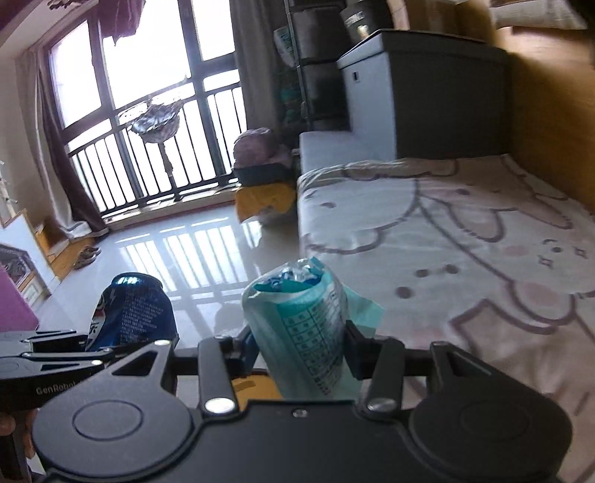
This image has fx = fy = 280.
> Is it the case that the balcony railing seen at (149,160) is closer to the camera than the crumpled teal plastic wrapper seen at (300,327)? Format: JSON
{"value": false}
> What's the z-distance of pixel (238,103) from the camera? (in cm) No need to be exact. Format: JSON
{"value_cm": 173}
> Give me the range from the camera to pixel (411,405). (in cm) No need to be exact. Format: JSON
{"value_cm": 18}
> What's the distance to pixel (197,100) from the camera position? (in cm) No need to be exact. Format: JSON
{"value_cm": 169}
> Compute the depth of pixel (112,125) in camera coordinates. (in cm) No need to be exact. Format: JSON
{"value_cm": 170}
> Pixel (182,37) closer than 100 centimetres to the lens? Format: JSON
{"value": false}
